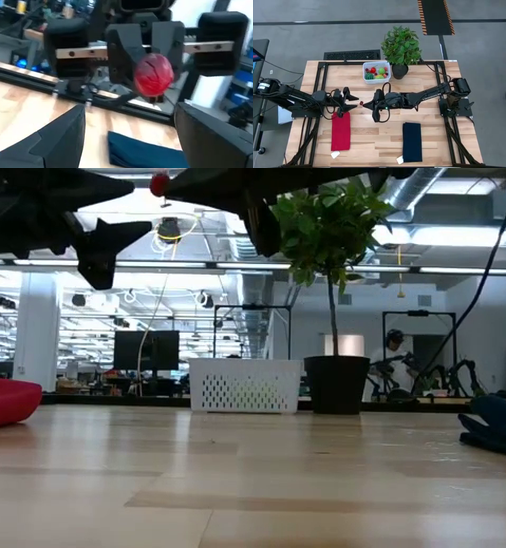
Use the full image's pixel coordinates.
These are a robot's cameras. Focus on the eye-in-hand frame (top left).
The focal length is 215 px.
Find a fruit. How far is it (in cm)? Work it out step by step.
Location: (154, 75)
Endpoints: (139, 93), (166, 58)
Size in pixels = √((166 − 139)² + (93 − 58)²) = 44 px
Physical size ≈ 2.8 cm
Distance from the camera = focal length × physical size ÷ size in pixels = 215 × 2.8 ÷ 44 = 13.7 cm
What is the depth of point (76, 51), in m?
0.209
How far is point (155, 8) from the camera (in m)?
0.213
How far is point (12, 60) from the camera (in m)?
2.526
